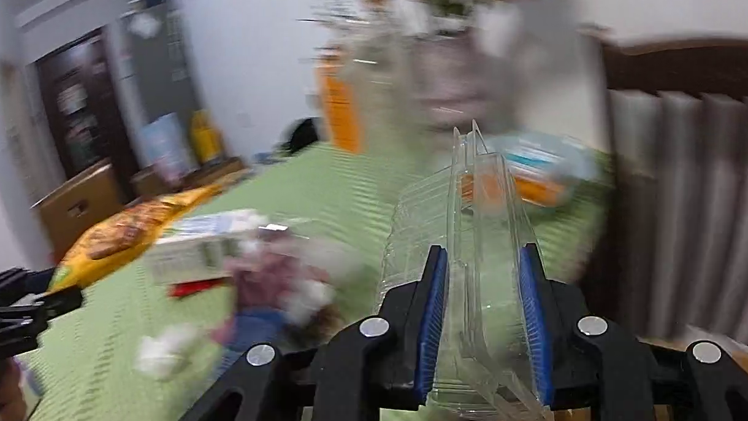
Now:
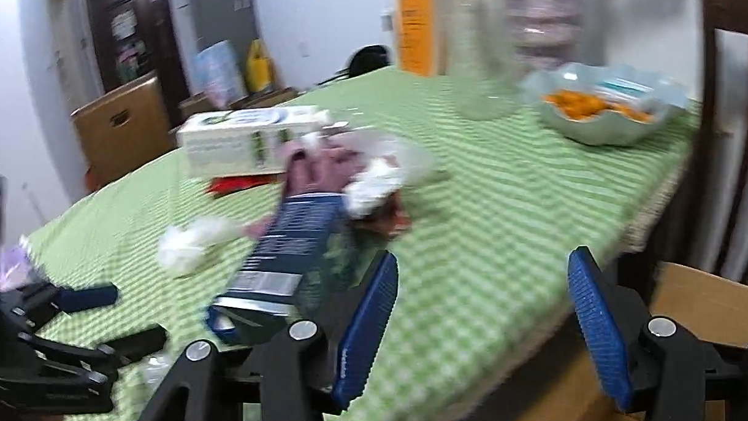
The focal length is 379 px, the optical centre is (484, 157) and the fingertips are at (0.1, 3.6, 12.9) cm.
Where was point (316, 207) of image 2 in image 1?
[264, 323]
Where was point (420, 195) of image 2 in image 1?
[351, 295]
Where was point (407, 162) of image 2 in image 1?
[337, 270]
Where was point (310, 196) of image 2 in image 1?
[258, 313]
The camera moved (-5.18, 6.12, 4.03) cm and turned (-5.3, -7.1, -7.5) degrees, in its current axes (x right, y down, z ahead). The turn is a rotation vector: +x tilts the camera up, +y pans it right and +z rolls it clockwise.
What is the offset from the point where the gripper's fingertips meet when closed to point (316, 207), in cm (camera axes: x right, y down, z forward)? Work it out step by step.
In image 1: (264, 323)
Lens distortion: too large to triangulate
Depth ≈ 27.6 cm
Right of the camera ≈ -13.3 cm
Down from the camera ≈ 3.9 cm
Offset = (right, down, depth) - fingertips = (-13.3, 3.9, 27.6) - (0.1, 3.6, 12.9) = (-13.4, 0.3, 14.7) cm
Between the fingers? no
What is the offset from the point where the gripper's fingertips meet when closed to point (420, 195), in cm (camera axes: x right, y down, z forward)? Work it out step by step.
In image 1: (351, 295)
Lens distortion: too large to triangulate
Depth ≈ 38.6 cm
Right of the camera = (x - centre x) × depth / focal length = (420 - 484) × 38.6 / 379 = -6.5 cm
Down from the camera = (y - centre y) × depth / focal length = (195 - 157) × 38.6 / 379 = 3.9 cm
Offset = (right, down, depth) - fingertips = (-6.5, 3.9, 38.6) - (0.1, 3.6, 12.9) = (-6.6, 0.3, 25.7) cm
Between the fingers? no
